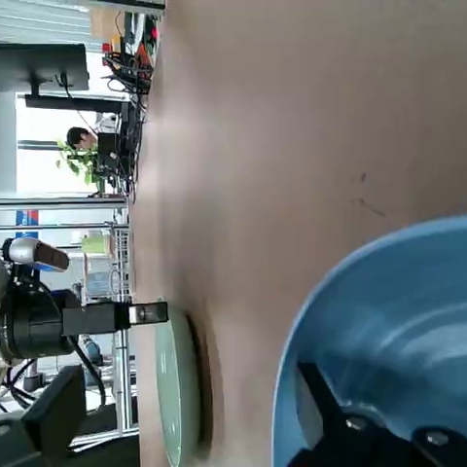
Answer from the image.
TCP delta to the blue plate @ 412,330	Right 0.070 m / up 0.029 m / back 0.036 m.
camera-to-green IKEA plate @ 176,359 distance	0.392 m.
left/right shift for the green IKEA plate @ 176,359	Left 0.033 m.
